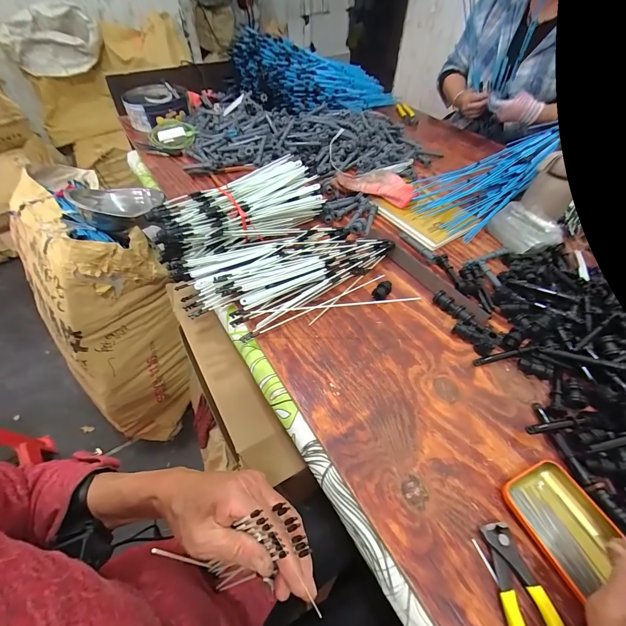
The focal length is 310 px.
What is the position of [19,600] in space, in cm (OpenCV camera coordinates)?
(-15.6, 15.3, 16.5)

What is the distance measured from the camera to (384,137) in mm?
877

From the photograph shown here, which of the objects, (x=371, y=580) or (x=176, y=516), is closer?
(x=176, y=516)

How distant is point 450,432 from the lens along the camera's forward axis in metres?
0.383

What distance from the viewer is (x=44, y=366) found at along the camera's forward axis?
4.497ft

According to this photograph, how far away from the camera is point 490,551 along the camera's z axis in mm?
303

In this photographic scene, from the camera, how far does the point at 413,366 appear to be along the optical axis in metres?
0.443

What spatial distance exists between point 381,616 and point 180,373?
34.07 inches

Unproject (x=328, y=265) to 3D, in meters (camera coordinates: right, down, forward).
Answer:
(0.026, -0.079, 0.516)

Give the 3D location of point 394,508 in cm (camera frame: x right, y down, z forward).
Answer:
(8.6, 20.8, 33.1)

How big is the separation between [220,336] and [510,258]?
57.1 cm

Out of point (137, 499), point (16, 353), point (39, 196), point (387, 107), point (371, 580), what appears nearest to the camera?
point (137, 499)

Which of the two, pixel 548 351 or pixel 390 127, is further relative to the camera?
pixel 390 127

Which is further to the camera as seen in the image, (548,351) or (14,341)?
(14,341)

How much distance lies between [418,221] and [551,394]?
15.77 inches

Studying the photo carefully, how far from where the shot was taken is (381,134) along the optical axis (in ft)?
2.857

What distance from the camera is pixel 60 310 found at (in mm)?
676

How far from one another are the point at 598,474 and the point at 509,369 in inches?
5.68

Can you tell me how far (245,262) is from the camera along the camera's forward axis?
0.510 metres

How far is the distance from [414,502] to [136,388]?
0.871 m

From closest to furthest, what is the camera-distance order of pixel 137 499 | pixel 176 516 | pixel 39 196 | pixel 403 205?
pixel 176 516 → pixel 137 499 → pixel 403 205 → pixel 39 196

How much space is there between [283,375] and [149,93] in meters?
1.181

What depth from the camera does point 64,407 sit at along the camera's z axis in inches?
49.67
